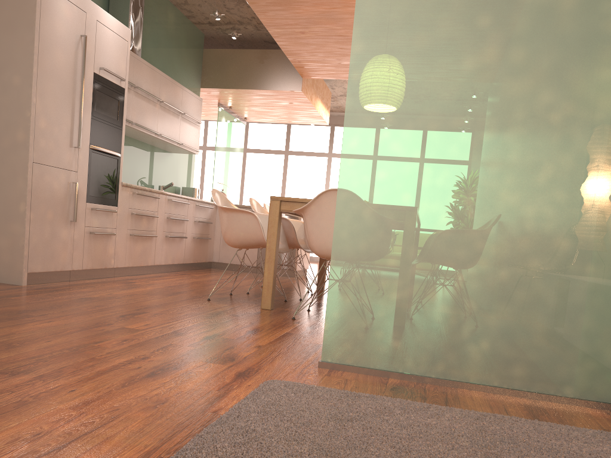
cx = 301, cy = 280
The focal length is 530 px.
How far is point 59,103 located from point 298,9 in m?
2.58

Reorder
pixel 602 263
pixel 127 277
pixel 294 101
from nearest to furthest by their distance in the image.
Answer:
pixel 602 263
pixel 127 277
pixel 294 101

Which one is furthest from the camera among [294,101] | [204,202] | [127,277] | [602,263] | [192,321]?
[294,101]

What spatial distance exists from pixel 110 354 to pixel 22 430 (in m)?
0.82

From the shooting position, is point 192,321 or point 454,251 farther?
point 192,321

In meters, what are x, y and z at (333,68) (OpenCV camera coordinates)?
(0.43, -2.80, 6.97)

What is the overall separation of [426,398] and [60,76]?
3.67 meters

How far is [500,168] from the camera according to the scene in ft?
6.63

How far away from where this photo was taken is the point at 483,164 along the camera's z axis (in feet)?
6.68

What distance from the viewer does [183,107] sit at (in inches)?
261

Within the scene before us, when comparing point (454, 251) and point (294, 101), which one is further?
point (294, 101)

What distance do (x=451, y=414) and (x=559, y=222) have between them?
87 centimetres

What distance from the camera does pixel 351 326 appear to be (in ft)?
7.19

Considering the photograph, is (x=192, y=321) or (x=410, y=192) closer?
(x=410, y=192)

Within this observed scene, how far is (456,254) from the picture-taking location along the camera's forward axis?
2.08 meters

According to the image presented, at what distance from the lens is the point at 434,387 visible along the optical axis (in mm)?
2082

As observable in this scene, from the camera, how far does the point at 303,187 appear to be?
12.1m

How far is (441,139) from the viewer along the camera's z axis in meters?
2.07

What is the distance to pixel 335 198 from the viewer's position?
3274 mm

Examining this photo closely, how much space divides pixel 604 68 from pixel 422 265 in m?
0.96

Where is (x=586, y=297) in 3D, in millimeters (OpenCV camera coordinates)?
(1072, 67, 1979)

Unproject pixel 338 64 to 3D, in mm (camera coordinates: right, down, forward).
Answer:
(476, -2775, 6761)

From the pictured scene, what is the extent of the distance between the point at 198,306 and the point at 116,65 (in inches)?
98.6
